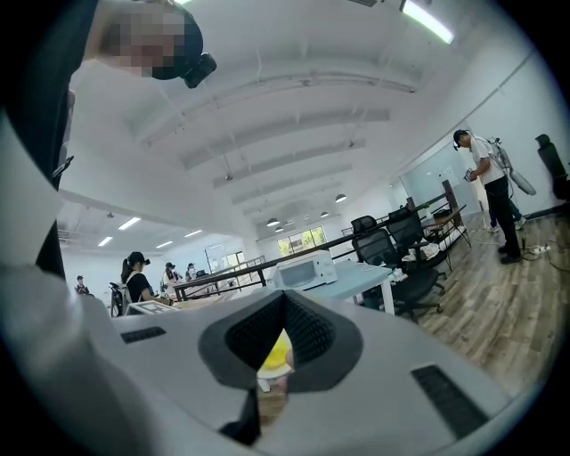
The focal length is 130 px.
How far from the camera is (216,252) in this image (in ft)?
15.558

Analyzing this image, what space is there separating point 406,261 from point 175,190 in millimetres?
4241

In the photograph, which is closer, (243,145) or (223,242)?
(243,145)

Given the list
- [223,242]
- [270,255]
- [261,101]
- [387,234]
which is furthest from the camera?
[270,255]

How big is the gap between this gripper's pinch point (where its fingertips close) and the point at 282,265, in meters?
0.991

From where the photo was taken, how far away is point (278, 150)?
12.027ft

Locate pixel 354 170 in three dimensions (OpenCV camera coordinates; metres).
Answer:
(2.974, -2.344, 5.202)

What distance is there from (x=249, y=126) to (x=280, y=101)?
0.821 meters

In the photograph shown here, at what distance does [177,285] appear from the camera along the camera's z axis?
5.765ft

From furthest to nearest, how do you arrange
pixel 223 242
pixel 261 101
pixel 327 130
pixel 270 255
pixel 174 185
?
pixel 270 255 > pixel 223 242 > pixel 327 130 > pixel 174 185 > pixel 261 101

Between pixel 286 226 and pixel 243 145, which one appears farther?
pixel 286 226

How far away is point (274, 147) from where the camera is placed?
136.24 inches

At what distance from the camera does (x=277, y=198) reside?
221.25 inches

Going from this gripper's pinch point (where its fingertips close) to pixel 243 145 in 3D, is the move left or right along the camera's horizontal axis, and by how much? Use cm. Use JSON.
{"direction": "left", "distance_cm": 92.4}

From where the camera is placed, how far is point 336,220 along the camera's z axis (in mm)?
5798

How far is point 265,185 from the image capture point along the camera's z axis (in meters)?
5.134

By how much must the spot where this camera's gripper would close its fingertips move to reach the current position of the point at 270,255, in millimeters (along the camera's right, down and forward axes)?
(-604, 1210, 5404)

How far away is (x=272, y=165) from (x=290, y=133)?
57.17 inches

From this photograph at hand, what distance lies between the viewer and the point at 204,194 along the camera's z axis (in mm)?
3688

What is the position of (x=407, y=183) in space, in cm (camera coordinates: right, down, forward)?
(491.7, -168.4, 417.0)

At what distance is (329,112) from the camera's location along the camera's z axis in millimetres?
2571

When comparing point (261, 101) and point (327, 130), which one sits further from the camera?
point (327, 130)

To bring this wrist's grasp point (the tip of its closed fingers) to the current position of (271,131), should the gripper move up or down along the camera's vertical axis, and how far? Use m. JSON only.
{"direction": "up", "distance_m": 2.172}

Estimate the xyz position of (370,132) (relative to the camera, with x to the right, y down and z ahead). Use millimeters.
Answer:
(2731, -2978, 3391)

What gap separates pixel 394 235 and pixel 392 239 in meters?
0.066

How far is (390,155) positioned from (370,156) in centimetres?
77.9

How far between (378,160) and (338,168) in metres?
1.696
